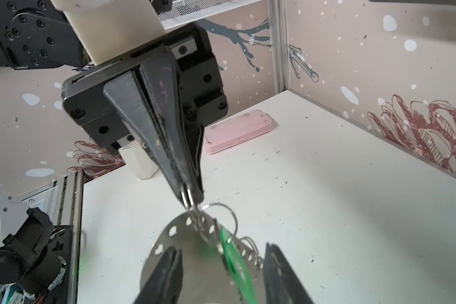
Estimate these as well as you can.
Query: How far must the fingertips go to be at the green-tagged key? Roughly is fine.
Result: 0.02 m.
